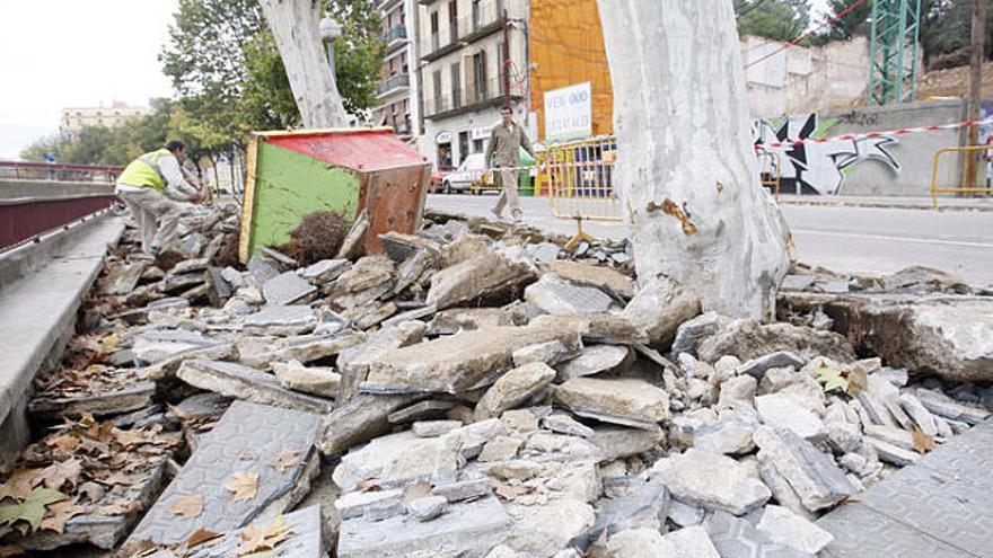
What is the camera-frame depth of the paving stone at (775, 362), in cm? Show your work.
Edge pixels: (737, 374), (799, 356)
Physical size across the view: about 27.3 cm
Apparent size = sqrt((799 - 737)^2 + (374 - 356)^2) = 65 px
Focal length: about 610 px
Distance from the camera = focal length * physical size / apparent size = 610 * 27.3 / 65 = 256.2 cm
